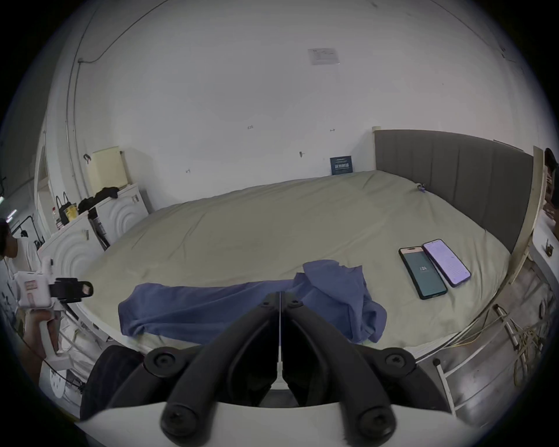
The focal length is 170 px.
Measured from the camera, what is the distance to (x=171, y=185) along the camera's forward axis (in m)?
1.348

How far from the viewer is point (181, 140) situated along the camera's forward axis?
45.53 inches

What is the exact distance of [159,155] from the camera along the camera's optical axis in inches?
47.78

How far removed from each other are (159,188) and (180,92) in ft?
3.095

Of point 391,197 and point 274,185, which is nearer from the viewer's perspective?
point 391,197

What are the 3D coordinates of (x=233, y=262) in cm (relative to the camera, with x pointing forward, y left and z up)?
(45.9, 13.2, -11.4)

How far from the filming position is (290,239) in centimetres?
51.3

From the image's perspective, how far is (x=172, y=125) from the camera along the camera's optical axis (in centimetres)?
108.7

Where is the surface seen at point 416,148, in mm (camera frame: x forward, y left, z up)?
(572, -670, 369)

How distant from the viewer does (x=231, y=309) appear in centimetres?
30.3

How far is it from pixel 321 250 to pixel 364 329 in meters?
0.261

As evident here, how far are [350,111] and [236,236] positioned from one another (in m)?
1.220

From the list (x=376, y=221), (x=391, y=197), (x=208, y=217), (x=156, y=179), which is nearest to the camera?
(x=376, y=221)

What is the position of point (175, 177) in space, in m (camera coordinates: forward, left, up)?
(1.312, 0.974, 0.428)

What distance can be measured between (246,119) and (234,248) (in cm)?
104.4

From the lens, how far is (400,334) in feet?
0.640

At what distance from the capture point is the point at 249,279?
395 millimetres

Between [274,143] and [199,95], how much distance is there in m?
0.778

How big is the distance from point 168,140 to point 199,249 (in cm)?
124.3

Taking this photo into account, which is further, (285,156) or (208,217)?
(285,156)

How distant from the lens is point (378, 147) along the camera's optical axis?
0.969 metres

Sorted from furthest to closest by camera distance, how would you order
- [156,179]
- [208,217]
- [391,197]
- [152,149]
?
[156,179], [152,149], [208,217], [391,197]

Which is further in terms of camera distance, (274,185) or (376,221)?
(274,185)
